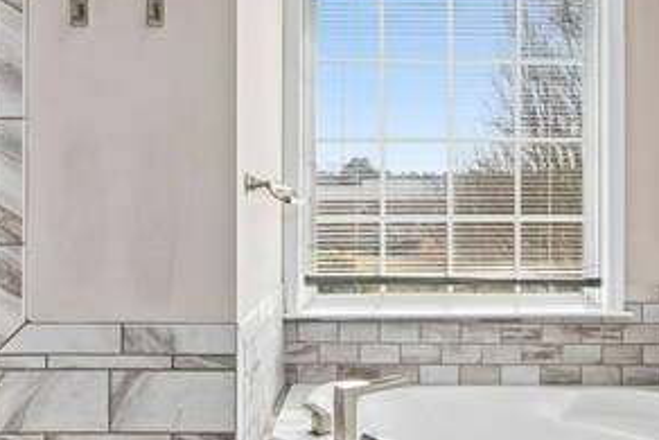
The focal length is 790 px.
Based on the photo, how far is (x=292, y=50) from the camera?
280cm

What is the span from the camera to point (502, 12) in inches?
113

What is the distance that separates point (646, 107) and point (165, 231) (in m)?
1.82

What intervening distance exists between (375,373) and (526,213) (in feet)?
2.65

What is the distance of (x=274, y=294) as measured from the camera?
2.57 meters

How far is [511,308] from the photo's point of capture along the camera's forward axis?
2845mm

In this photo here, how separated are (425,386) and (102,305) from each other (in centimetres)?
127

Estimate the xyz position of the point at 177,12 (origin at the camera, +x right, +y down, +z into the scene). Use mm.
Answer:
(-352, -485, 1852)

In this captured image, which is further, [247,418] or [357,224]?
[357,224]

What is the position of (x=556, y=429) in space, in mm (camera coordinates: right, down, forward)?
(719, 663, 2460)

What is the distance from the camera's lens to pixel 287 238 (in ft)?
9.31

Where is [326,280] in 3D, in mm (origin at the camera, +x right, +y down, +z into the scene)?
(-8, 223, 2909)

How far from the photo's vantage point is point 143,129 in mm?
1860

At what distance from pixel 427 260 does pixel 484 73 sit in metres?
0.73

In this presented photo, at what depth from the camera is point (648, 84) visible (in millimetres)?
2760

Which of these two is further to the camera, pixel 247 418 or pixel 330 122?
pixel 330 122

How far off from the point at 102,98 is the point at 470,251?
1.53 meters

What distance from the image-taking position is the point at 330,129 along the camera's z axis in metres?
2.92

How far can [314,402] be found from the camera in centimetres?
237

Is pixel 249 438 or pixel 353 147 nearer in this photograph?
pixel 249 438

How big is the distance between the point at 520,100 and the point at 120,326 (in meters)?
1.70
